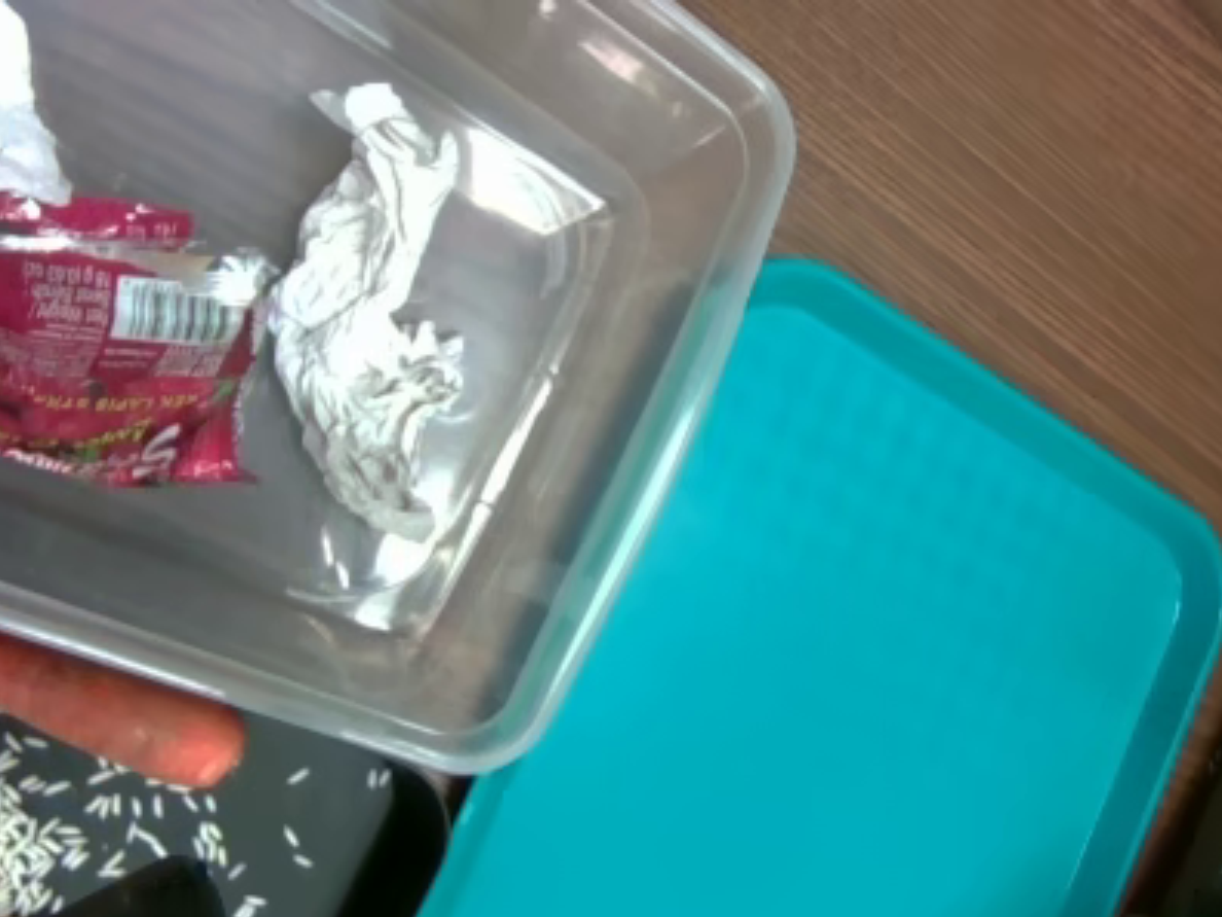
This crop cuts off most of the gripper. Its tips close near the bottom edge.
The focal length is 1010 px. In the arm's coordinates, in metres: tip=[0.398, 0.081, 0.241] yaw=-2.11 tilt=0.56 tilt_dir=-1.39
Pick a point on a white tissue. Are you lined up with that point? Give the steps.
White tissue: pixel (368, 368)
Where the gripper would land: (365, 593)
Gap right in the image ≈ -0.001 m
Gap up in the image ≈ 0.067 m
Image right, in the arm's axes = (cos(yaw), sin(yaw)) = (cos(-2.11), sin(-2.11)) = (-0.513, -0.858)
Image up, in the arm's axes = (-sin(yaw), cos(yaw)) = (0.858, -0.513)
Move = gap right × image right + gap up × image up = -0.001 × (-0.513, -0.858) + 0.067 × (0.858, -0.513) = (0.058, -0.034) m
New position = tip + move = (0.398, 0.081) + (0.058, -0.034) = (0.456, 0.047) m
Distance to move = √(0.058² + (-0.034)²) = 0.067 m
Lined up (within 0.02 m)? 0.067 ≥ 0.02, so no
